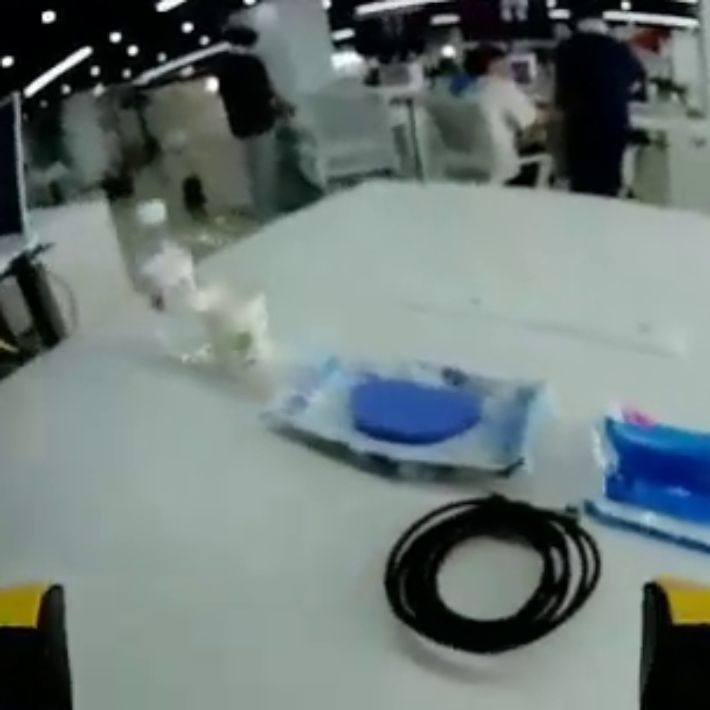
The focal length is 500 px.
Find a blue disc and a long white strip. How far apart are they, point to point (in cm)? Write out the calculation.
Blue disc: at (395, 409), depth ~ 39.0 cm
Long white strip: at (78, 57), depth ~ 386.7 cm
Offset in the image plane ~ 449.1 cm
Depth offset = 386.7 - 39.0 = 347.7 cm
Total distance = sqrt(offset in the image plane**2 + depth offset**2) = sqrt(449.1**2 + 347.7**2) = 568.0 cm
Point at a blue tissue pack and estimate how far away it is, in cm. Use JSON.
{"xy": [692, 489], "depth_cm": 27.0}
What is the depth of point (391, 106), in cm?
283.2
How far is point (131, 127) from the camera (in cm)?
433.1
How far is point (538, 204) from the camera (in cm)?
87.8
